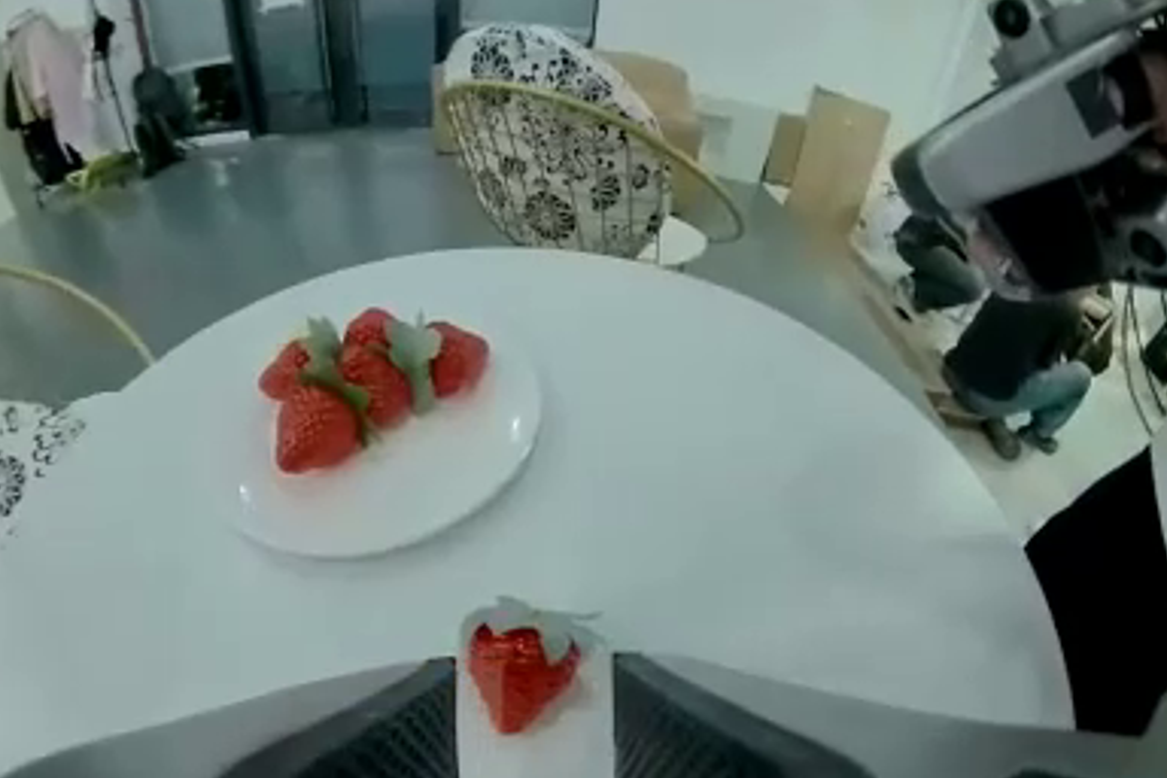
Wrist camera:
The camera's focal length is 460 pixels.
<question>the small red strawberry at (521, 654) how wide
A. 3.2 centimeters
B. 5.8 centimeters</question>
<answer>A.</answer>
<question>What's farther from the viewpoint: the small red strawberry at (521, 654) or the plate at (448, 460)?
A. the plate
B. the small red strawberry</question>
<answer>A.</answer>
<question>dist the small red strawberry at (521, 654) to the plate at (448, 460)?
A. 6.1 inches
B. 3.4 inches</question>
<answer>B.</answer>
